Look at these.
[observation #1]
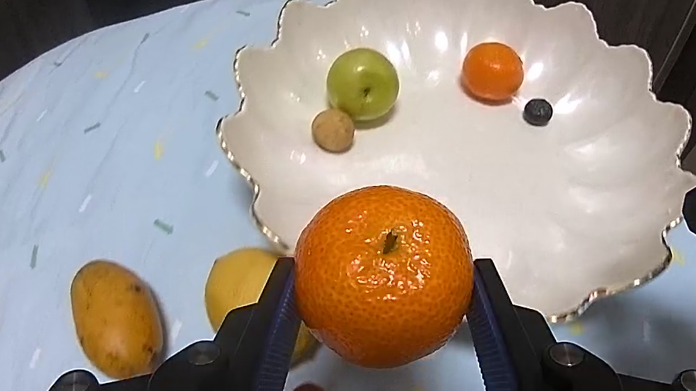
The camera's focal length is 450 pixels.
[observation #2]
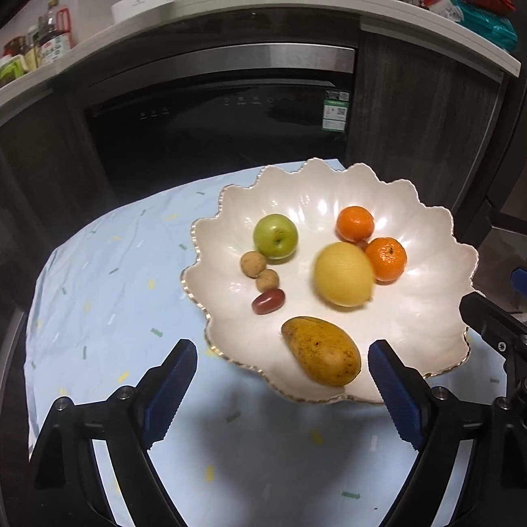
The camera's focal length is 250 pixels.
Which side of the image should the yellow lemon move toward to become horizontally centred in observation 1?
right
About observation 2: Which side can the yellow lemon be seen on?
right
